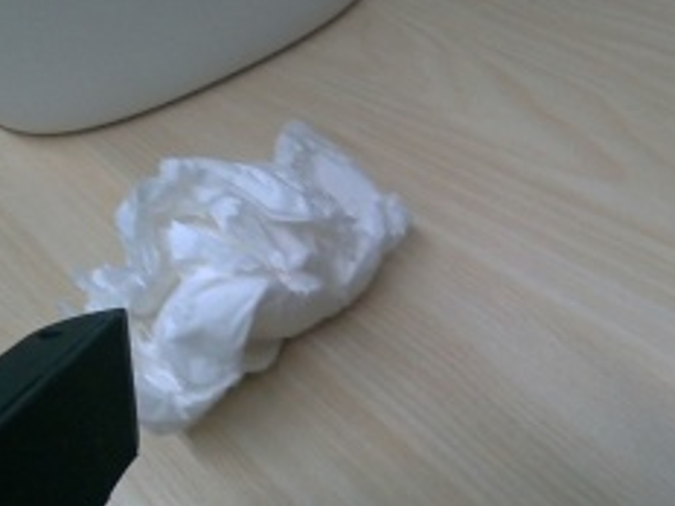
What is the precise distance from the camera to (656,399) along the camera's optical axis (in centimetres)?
14.3

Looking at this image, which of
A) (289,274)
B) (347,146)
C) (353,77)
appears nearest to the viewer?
(289,274)

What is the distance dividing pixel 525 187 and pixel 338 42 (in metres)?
0.099

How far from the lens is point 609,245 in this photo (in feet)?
0.559

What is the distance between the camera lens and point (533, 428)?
143 mm

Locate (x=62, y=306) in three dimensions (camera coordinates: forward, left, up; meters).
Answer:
(0.185, 0.079, -0.016)

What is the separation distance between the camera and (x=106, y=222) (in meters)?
0.204

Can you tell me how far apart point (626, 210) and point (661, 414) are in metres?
0.062

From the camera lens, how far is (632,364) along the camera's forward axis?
0.149 meters

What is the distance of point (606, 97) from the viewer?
0.673ft

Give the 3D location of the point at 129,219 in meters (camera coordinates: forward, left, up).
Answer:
(0.149, 0.048, 0.008)

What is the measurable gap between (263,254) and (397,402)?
0.160ft

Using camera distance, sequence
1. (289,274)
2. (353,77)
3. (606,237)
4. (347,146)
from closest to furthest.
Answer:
(289,274) → (606,237) → (347,146) → (353,77)

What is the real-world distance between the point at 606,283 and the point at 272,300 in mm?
90

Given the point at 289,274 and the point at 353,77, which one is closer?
the point at 289,274

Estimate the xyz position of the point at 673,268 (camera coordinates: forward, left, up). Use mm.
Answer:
(163, -89, -4)

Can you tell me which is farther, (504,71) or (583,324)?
(504,71)

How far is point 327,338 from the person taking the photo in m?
0.166

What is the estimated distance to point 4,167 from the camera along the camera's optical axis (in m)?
0.227

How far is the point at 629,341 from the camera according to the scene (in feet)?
0.501

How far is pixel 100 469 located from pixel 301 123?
141 millimetres

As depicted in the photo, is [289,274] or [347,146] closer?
[289,274]

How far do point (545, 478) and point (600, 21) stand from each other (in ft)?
0.562
